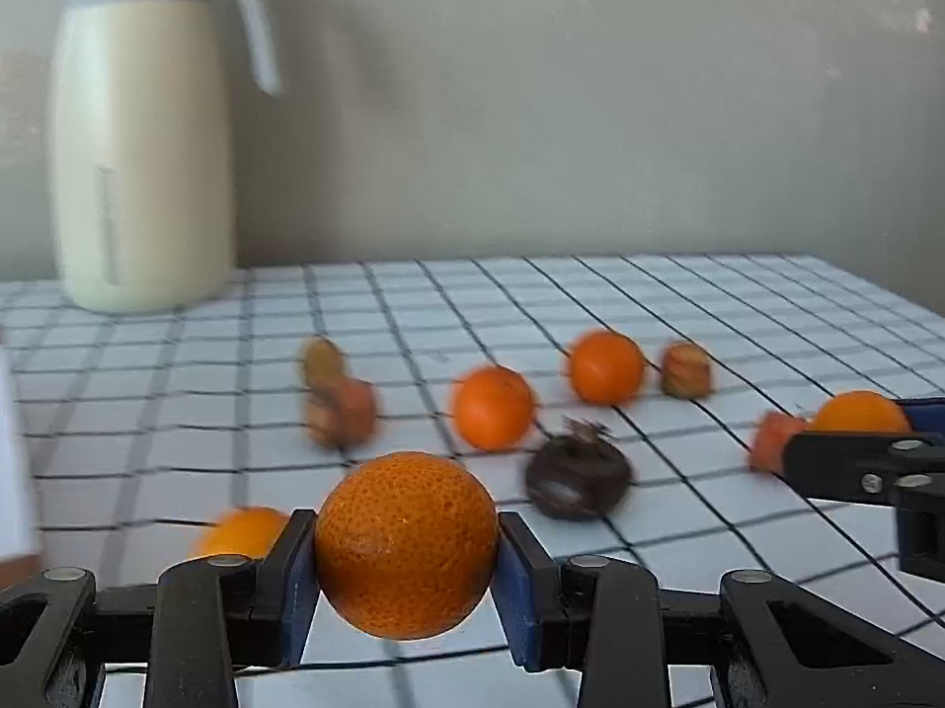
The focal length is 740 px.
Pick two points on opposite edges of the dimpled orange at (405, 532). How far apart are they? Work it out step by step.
Actual span: about 3.5 cm
Endpoints: (405, 452), (405, 639)
Span in the image = 639 - 452 = 187 px
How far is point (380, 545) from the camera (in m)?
0.13
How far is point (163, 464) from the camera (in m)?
0.32
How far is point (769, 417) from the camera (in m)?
0.32
